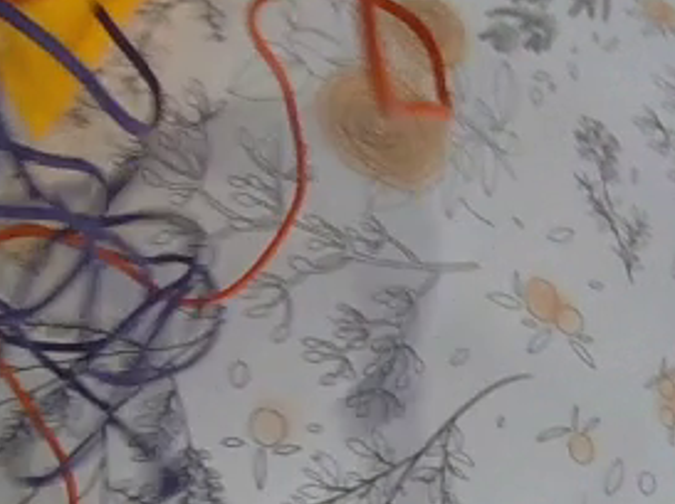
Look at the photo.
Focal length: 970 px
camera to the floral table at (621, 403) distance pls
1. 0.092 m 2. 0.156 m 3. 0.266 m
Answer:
3.
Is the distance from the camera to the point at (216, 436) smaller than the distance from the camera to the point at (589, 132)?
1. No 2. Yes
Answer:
2.
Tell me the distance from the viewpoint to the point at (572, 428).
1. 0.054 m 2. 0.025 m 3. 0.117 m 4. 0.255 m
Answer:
4.
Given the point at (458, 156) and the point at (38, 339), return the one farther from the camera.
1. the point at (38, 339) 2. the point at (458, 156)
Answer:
2.
